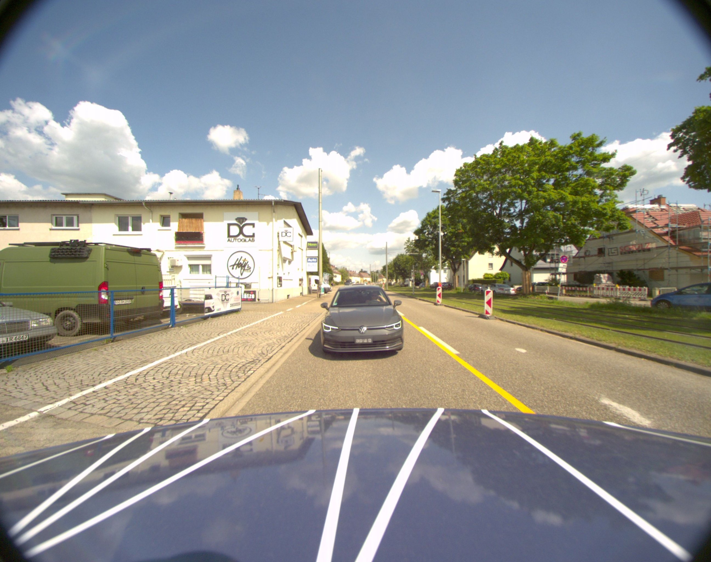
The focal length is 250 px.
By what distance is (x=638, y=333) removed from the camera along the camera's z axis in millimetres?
8098

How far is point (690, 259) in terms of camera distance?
2189 centimetres

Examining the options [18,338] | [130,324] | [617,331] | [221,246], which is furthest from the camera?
[221,246]

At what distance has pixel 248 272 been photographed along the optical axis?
17.9m

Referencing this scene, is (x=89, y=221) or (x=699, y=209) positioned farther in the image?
(x=699, y=209)

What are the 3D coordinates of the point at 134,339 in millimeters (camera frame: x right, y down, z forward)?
(-6324, 1563, 7097)

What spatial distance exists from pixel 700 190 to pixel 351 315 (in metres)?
15.9

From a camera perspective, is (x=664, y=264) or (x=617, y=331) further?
(x=664, y=264)

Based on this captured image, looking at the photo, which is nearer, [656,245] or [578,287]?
[656,245]

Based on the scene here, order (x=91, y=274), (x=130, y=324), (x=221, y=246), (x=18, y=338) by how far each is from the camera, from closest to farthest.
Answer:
(x=18, y=338) → (x=91, y=274) → (x=130, y=324) → (x=221, y=246)

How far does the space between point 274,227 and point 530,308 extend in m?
17.7

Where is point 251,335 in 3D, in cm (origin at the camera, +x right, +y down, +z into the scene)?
(-324, 159, 766)

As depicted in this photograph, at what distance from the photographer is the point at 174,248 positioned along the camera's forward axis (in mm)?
17871

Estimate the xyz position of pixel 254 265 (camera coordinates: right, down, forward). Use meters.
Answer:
(-7.34, -1.28, 17.86)

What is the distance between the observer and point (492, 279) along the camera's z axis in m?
43.1

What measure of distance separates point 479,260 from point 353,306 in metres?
59.9

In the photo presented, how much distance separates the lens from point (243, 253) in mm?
17839

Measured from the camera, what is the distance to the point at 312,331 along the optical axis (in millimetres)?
8736

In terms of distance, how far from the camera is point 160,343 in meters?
6.66

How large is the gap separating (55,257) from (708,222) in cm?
3894

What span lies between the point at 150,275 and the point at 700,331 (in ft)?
60.1

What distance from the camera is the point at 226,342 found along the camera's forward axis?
6724 mm

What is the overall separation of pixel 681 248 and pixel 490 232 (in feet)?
54.1
